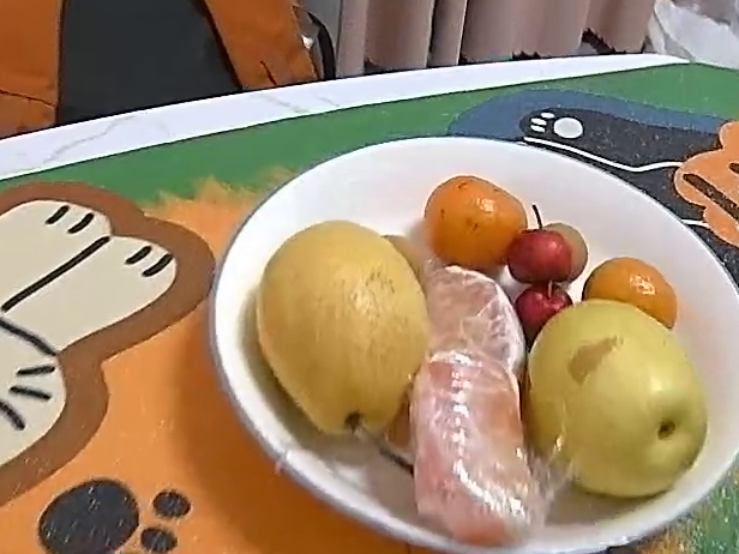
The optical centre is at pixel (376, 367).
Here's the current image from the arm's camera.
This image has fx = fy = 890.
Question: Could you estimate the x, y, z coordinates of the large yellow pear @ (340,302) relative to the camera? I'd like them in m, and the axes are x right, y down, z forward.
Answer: [-0.007, -0.015, 0.291]

